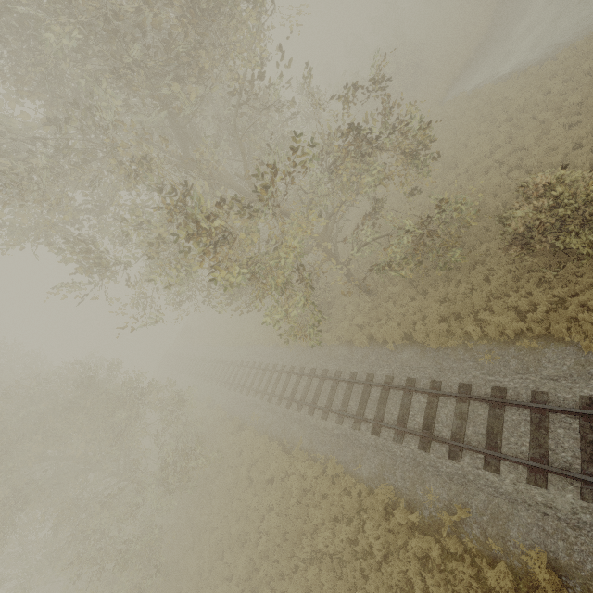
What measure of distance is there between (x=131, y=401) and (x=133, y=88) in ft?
48.6

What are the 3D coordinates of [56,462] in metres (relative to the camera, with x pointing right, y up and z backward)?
(-13.39, -9.30, -16.58)

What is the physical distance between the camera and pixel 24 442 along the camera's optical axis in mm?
14180

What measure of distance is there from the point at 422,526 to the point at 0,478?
17970mm

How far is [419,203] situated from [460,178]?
106 inches

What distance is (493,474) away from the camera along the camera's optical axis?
834cm

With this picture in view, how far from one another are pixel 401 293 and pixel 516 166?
827 cm

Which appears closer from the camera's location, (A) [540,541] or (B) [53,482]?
(A) [540,541]

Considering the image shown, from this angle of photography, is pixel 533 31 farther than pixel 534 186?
Yes

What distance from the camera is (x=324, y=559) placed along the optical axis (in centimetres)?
1134

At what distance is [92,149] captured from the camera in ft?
30.0

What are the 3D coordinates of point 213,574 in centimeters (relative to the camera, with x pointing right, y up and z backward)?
(-413, -1388, -1478)

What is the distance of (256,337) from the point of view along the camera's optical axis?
25922 millimetres

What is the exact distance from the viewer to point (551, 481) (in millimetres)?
7414

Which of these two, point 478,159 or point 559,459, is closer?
point 559,459

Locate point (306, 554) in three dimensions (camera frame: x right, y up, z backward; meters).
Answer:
(0.39, -10.36, -11.90)

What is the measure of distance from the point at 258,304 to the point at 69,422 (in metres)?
14.2

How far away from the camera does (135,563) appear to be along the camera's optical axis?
52.1 feet

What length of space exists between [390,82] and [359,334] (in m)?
26.0

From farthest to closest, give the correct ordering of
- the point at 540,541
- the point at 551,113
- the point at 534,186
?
the point at 551,113 > the point at 534,186 > the point at 540,541

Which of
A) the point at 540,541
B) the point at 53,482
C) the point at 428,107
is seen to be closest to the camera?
the point at 540,541

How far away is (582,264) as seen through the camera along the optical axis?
996 centimetres

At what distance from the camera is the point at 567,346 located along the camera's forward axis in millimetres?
8930
